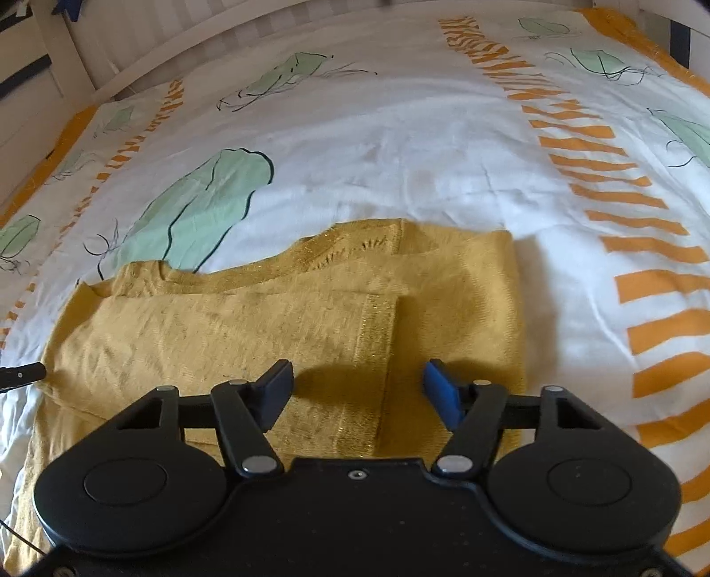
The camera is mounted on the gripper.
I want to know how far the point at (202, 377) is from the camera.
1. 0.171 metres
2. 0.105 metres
1. 0.171 metres
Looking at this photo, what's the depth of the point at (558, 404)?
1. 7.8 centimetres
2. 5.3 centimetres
1. 7.8 centimetres
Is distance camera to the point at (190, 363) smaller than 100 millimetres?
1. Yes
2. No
2. No
